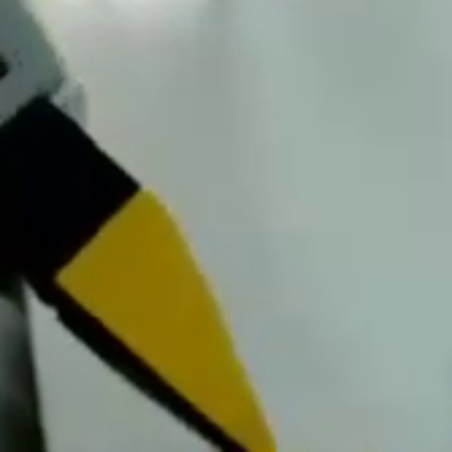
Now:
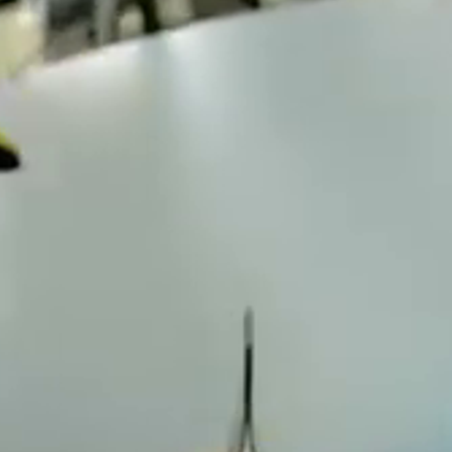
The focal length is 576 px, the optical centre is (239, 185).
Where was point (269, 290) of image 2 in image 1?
[355, 209]
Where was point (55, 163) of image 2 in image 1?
[135, 74]
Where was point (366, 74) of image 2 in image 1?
[436, 25]
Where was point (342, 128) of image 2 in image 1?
[416, 71]
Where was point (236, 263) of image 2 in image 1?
[324, 182]
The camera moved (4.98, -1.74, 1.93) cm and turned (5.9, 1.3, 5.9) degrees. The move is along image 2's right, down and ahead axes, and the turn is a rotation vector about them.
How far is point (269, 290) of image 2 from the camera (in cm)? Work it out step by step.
Same point in image 1: (355, 209)
Lens distortion: small
With the camera's turn undone = (355, 209) rotated by (-5.9, -1.3, -5.9) degrees = (347, 257)
Parallax in x = 347 - 269 = 78 px
Pixels from centre = 347 - 239 = 108 px
Depth = (focal length * move right - pixels from centre * move ahead) / parallax = (576 * 4.98 - 108 * 1.93) / 78 = (2868.48 - 208.44) / 78 = 2660.04 / 78 = 34.1 cm
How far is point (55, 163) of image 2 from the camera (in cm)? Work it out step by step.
Same point in image 1: (135, 74)
Lens distortion: too large to triangulate
Depth ~ 48.4 cm
